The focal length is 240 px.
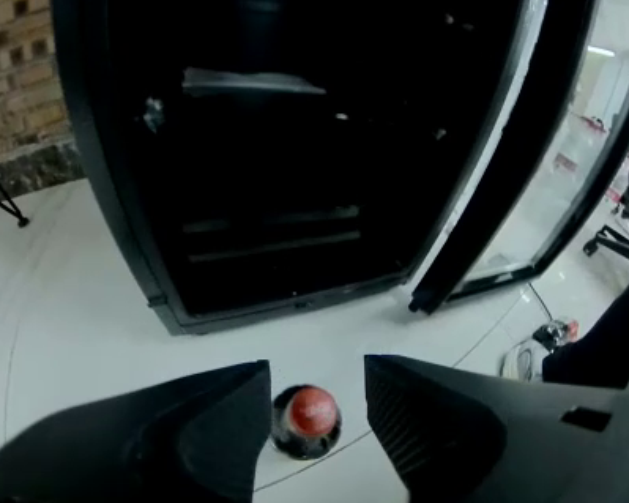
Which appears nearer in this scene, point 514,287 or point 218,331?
point 218,331

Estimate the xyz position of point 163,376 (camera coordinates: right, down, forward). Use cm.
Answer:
(-21.2, 17.8, 28.1)

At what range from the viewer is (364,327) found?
37.7 centimetres

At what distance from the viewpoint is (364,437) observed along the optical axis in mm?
277

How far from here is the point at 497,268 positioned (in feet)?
1.460

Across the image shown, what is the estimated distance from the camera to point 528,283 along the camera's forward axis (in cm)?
49.7

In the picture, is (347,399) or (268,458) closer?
(268,458)

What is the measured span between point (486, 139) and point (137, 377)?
55.0 centimetres

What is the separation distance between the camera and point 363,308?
39.8 centimetres

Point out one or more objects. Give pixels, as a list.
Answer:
- open fridge (273, 79)
- soda bottle (309, 418)
- floor (40, 314)

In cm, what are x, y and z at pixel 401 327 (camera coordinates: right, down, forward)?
(14.8, 13.0, 38.5)

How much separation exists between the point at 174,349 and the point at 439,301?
40.8 cm

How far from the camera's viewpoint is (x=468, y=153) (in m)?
0.245

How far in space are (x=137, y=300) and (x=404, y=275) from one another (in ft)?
1.486

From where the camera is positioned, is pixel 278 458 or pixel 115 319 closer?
pixel 278 458

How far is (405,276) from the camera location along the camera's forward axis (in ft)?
1.322

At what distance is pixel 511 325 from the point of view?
41.9 cm

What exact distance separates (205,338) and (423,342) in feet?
1.147
